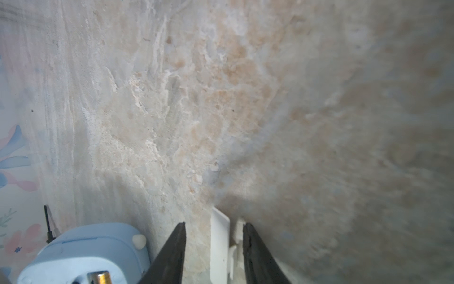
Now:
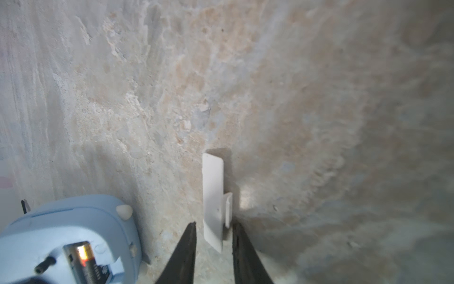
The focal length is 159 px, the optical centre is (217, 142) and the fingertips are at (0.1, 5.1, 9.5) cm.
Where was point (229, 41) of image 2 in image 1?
[238, 120]
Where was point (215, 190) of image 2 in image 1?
[221, 242]
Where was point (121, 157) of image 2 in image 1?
[138, 190]
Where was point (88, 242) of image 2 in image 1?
[107, 271]
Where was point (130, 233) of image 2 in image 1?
[143, 262]
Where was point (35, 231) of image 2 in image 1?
[65, 259]
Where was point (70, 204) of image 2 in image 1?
[93, 233]
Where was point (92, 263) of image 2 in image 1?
out of view
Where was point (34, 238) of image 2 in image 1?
[64, 265]
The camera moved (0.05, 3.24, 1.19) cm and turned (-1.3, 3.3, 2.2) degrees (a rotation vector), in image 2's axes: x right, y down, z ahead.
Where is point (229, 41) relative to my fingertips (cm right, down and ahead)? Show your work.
Same point in image 1: (238, 120)
Lens distortion: small
Without the rotation = (238, 120) rotated by (1.3, -3.3, -2.2) degrees = (228, 116)
Shift in y = 116 − 41 = 75 px
Pixels from centre = 116 − 142 = -26 px
Depth = (focal length × move down − pixels from centre × move ahead) / shift = (159 × 3.24 − (-26) × 1.19) / 75 = (515.16 − (-30.94)) / 75 = 546.1 / 75 = 7.3 cm
Right of the camera ≈ 0.6 cm
Down from the camera ≈ -4.3 cm
From the fingertips = (right, down, depth) − fingertips = (0.6, -4.3, 7.3) − (0.1, 5.1, 9.5) = (0.5, -9.4, -2.2) cm
Would the fingertips close on that exact spot? no
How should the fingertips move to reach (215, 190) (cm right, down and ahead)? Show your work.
Same point in image 1: (221, 242)
Lens distortion: small
Without the rotation = (221, 242) rotated by (1.3, -3.3, -2.2) degrees = (216, 237)
Shift in y = 237 − 190 = 47 px
Pixels from centre = 237 − 142 = 95 px
Depth = (focal length × move down − pixels from centre × move ahead) / shift = (159 × 3.24 − 95 × 1.19) / 47 = (515.16 − 113.05) / 47 = 402.11 / 47 = 8.6 cm
Right of the camera ≈ -0.1 cm
Down from the camera ≈ 2.4 cm
From the fingertips = (right, down, depth) − fingertips = (-0.1, 2.4, 8.6) − (0.1, 5.1, 9.5) = (-0.2, -2.7, -0.9) cm
Would the fingertips close on that exact spot? no
